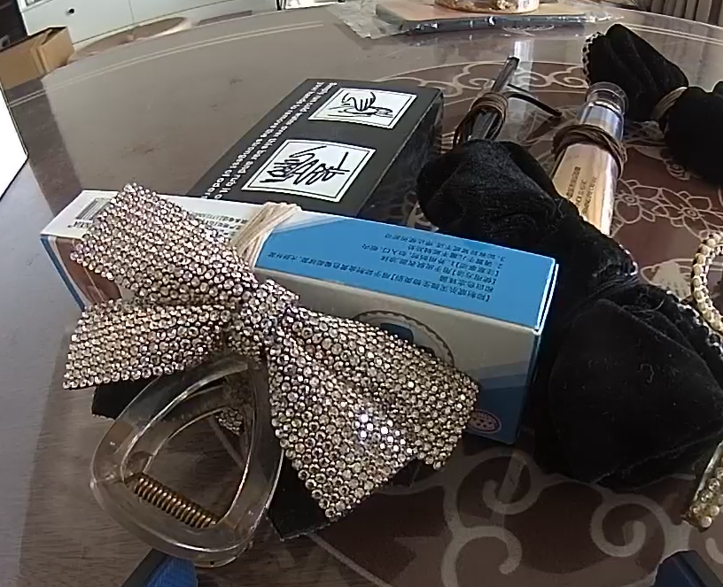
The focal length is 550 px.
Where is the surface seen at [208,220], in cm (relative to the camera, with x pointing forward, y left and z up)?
(13.2, 3.8, 1.9)

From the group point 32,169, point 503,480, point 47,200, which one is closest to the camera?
point 503,480

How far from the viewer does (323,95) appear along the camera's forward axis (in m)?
0.202

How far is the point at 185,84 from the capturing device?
33.1 centimetres

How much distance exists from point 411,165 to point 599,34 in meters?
0.136

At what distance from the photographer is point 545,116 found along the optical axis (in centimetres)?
25.6

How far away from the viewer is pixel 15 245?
221 millimetres

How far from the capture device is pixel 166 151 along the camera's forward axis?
0.851 feet

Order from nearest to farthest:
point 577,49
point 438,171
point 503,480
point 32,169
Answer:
1. point 503,480
2. point 438,171
3. point 32,169
4. point 577,49

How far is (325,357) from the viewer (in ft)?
0.318

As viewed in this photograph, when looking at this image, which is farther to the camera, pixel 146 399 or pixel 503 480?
pixel 503 480

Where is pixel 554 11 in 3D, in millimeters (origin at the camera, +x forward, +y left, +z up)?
(383, -145, 237)

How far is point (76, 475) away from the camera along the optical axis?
0.131 metres

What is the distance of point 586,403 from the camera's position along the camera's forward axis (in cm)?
9.4

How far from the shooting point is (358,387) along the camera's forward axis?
0.098m

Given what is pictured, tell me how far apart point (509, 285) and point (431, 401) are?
0.027 metres

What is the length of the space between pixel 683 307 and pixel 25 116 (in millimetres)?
450

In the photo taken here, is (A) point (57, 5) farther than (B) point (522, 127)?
Yes

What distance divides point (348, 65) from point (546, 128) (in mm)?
138

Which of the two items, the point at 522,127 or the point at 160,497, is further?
the point at 522,127

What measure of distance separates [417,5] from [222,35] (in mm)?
158

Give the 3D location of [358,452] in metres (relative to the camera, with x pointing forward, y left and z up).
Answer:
(0.091, 0.001, -0.027)

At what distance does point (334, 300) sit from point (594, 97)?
0.183 metres
